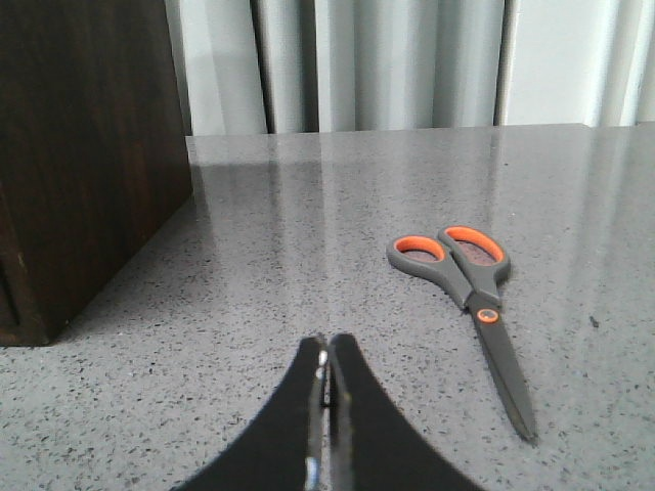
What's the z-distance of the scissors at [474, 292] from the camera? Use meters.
0.297
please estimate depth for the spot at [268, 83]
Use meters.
0.717
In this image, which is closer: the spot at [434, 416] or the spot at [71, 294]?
spot at [434, 416]
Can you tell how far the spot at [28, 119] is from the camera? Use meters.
0.256
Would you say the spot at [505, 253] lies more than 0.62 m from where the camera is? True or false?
False.
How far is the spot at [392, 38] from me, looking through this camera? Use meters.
0.686
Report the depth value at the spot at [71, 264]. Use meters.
0.294
